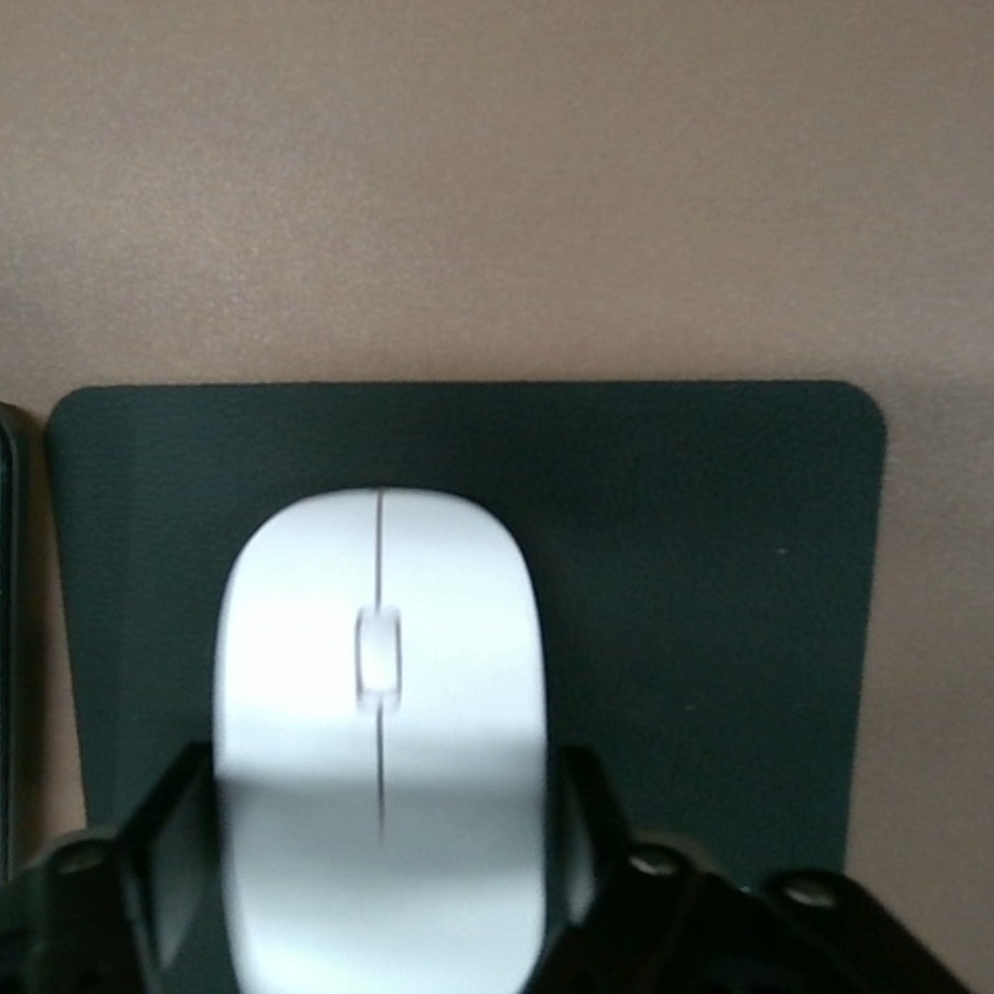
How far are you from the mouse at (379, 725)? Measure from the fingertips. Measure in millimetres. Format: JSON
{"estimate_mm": 38}
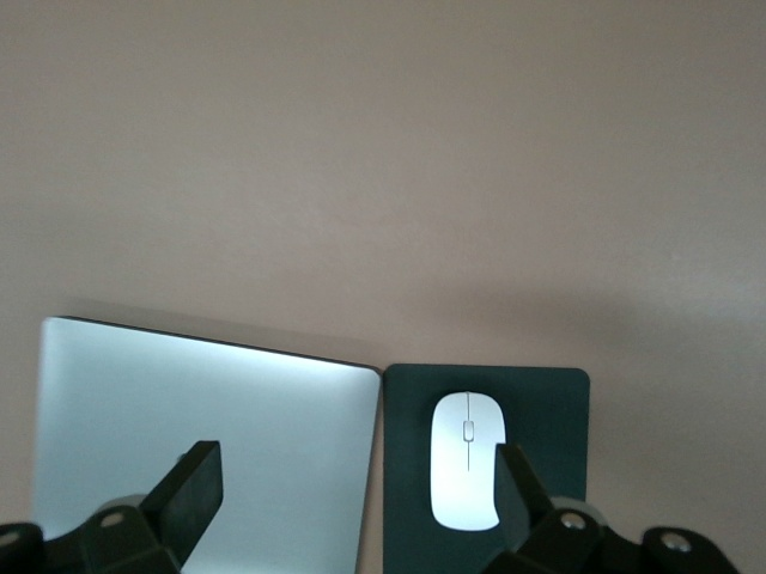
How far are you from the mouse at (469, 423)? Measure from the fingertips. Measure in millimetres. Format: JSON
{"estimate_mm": 219}
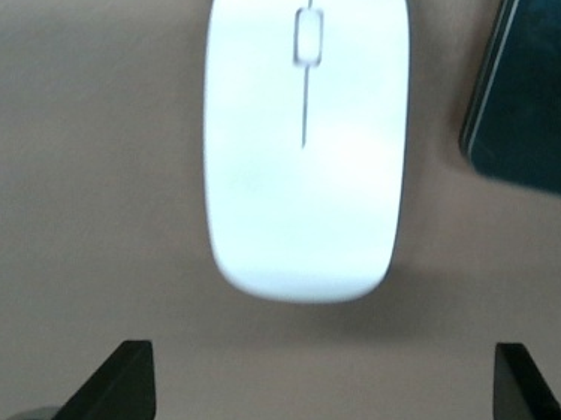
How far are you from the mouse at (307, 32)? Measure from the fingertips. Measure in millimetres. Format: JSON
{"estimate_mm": 96}
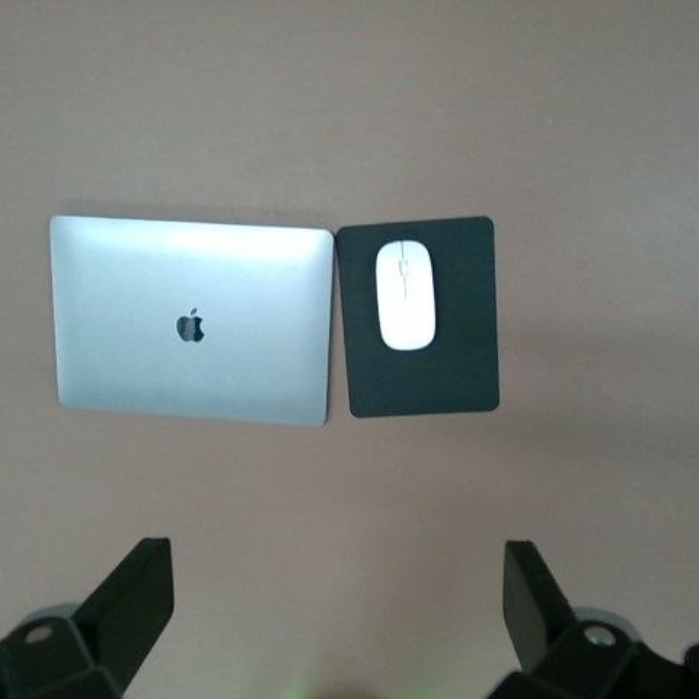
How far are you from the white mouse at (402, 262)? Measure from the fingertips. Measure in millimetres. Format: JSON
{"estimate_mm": 445}
